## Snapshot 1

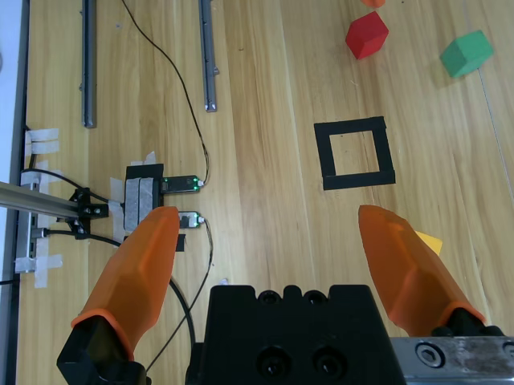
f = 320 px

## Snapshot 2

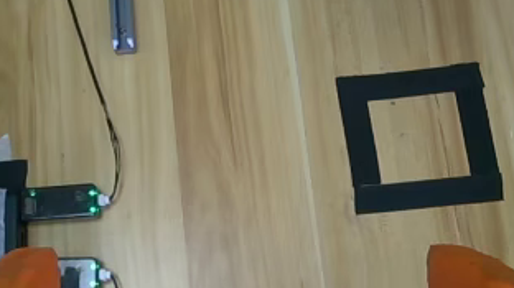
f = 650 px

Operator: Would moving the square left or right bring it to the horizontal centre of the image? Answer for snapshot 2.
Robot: left
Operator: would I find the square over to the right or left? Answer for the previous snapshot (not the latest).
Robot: right
